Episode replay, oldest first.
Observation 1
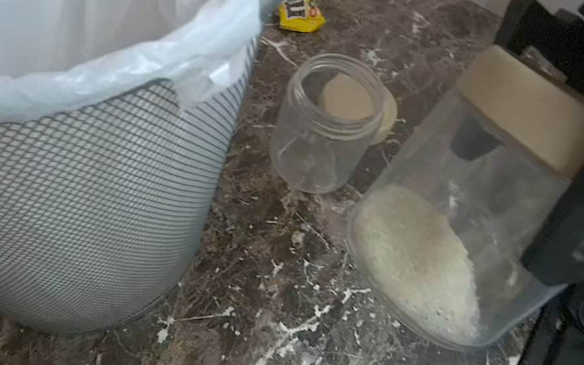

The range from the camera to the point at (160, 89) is 0.136m.
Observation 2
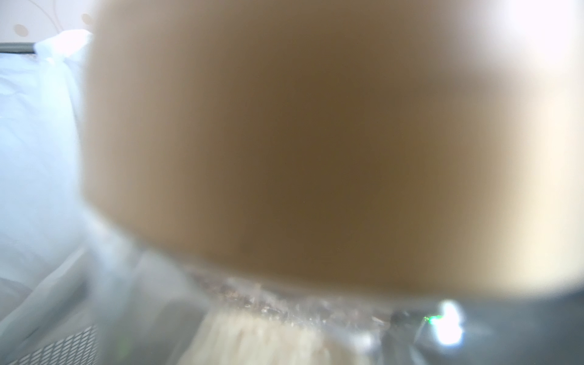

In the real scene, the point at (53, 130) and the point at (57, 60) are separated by 0.073m, point to point.
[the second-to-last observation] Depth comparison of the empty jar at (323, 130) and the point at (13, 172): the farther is the empty jar at (323, 130).
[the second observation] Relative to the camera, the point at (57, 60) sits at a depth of 0.176m.
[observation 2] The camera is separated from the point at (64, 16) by 0.418m.
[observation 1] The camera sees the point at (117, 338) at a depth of 0.338m.
